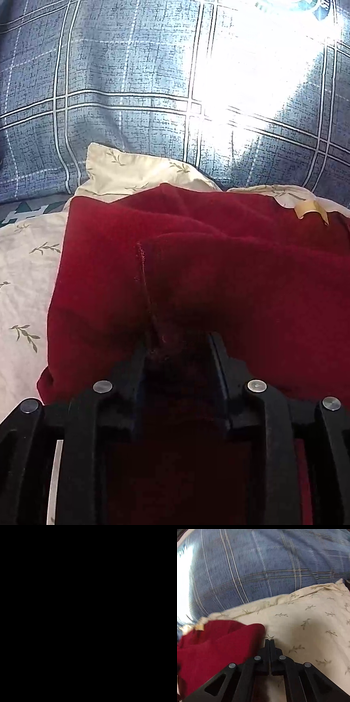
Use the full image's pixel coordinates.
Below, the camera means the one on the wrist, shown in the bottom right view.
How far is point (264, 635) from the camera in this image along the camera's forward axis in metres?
0.139

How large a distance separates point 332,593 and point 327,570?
74 millimetres

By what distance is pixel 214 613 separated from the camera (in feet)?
0.767

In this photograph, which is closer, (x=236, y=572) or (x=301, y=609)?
(x=301, y=609)

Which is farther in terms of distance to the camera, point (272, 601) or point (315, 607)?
point (272, 601)

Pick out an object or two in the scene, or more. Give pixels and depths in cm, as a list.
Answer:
- pillow (319,628): 11.4 cm

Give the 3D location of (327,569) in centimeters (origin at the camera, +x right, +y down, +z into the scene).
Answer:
(19.1, -14.3, 16.2)

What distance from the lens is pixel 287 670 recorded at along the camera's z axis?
5.7 cm

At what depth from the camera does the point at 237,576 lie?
19.3 centimetres

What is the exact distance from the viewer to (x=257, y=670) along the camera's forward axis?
65mm

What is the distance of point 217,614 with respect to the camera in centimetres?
22.8

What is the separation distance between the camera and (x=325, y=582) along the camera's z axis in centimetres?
18.3

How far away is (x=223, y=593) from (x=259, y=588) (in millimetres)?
107

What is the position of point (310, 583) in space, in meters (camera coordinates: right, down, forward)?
(0.129, -0.091, 0.190)

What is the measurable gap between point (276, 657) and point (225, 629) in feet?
0.446

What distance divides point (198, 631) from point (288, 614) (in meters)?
0.267

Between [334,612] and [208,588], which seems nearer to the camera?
[334,612]

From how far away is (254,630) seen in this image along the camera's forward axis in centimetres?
12.7
